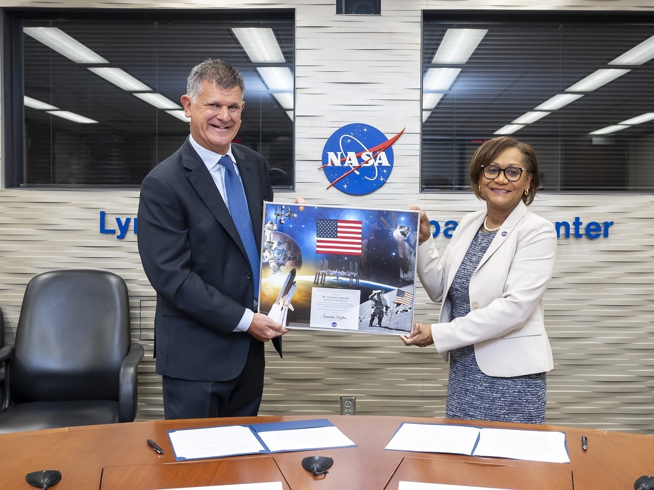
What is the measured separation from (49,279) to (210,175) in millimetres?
1770

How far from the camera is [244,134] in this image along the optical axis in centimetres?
378

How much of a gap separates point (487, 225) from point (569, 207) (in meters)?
1.43

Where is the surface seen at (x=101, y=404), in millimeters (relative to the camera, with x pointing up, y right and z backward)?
(-872, -1232, -3176)

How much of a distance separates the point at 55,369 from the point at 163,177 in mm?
1714

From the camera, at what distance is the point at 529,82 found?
3683 mm

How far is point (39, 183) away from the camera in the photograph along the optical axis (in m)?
3.86

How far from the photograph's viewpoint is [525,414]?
7.20ft

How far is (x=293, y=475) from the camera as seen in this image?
1628mm

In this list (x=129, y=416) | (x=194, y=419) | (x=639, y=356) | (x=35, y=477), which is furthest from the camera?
(x=639, y=356)

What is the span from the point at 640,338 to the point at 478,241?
6.35 feet

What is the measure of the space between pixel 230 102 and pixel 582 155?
8.16 ft

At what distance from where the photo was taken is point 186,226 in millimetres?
2313

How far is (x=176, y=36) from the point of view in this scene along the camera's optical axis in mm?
3780

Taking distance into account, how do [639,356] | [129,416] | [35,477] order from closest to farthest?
[35,477] → [129,416] → [639,356]

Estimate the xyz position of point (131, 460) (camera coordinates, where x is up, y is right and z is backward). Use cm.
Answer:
(-65, -59, -175)

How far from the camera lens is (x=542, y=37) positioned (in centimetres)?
366

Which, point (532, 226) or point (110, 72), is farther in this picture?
point (110, 72)

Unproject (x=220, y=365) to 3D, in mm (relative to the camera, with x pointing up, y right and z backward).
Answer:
(-484, -426, -2304)

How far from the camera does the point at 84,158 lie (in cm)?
383

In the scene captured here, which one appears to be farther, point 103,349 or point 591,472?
point 103,349

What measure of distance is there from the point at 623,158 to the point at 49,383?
12.5 ft

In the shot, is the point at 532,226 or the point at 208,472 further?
the point at 532,226
